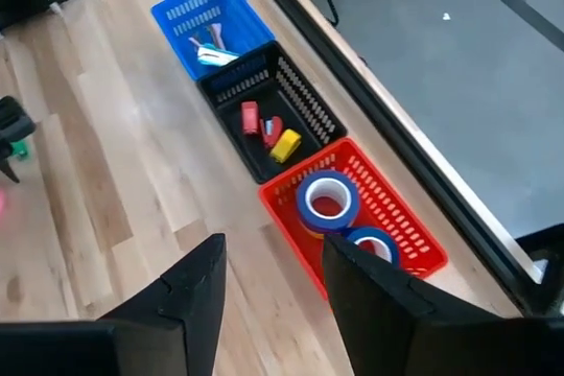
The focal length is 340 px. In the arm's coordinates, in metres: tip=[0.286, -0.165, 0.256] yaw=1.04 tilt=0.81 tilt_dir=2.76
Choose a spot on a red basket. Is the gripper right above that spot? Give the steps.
Red basket: pixel (397, 235)
Going straight down, the gripper lands at: (292, 313)
Offset right in the picture ~ 0.112 m
Offset up in the picture ~ 0.074 m
Picture right, in the arm's axes = (cos(yaw), sin(yaw)) = (cos(1.04), sin(1.04)) = (0.506, 0.862)
Picture up, in the arm's axes = (-sin(yaw), cos(yaw)) = (-0.862, 0.506)
Move = offset right * picture right + offset up * picture up = 0.112 * (0.506, 0.862) + 0.074 * (-0.862, 0.506) = (-0.007, 0.134) m
Target = tip + move = (0.286, -0.165) + (-0.007, 0.134) = (0.279, -0.031) m
Distance to move = sqrt((-0.007)**2 + 0.134**2) = 0.134 m
Lined up (within 0.02 m)? 0.134 >= 0.02, so no
